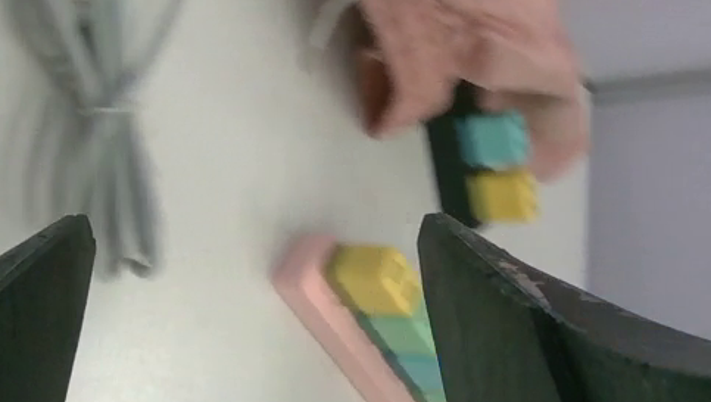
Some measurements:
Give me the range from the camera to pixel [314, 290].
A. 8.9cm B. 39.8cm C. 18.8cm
B.

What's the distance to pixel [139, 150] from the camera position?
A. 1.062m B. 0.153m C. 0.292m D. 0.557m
C.

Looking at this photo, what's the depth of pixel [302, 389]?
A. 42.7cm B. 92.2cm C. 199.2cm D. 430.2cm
A.

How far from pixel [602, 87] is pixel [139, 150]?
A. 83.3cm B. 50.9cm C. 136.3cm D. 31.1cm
A.

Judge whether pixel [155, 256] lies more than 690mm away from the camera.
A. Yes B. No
B.

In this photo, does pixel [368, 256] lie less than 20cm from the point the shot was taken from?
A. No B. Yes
A.

